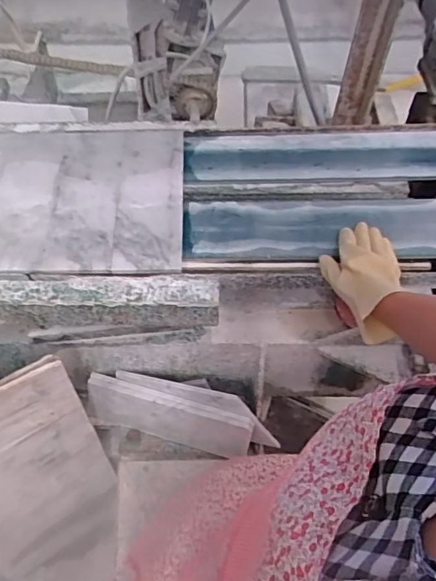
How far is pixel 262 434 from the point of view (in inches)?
35.15

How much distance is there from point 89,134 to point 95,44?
79.64 inches

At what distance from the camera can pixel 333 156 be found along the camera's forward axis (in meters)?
0.902

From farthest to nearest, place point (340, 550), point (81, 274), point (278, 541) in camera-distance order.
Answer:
point (81, 274)
point (278, 541)
point (340, 550)

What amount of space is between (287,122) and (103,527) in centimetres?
107.7

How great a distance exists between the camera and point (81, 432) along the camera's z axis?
2.948 feet

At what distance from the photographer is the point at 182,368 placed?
2.980 feet

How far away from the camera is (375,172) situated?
882 millimetres

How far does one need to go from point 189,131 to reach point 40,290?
1.337 ft

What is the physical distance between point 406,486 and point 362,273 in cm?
43.7

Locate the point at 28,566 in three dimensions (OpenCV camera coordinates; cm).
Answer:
(-44.7, 65.3, 112.2)

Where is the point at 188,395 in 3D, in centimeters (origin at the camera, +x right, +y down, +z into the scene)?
(-5.3, 18.4, 87.5)

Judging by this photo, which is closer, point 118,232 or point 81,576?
point 118,232

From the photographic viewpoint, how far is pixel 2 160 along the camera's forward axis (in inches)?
33.61

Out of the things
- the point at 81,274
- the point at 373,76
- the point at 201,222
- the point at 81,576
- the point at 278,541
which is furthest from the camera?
the point at 81,576

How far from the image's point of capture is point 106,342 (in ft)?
2.740

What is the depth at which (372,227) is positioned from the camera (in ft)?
2.552

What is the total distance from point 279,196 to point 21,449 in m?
0.591

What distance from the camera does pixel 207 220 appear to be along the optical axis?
0.799 metres

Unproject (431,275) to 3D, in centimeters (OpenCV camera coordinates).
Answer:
(29.7, -1.7, 74.7)

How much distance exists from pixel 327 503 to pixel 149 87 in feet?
2.714

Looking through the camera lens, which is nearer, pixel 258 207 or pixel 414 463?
pixel 414 463

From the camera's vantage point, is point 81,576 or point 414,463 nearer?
point 414,463
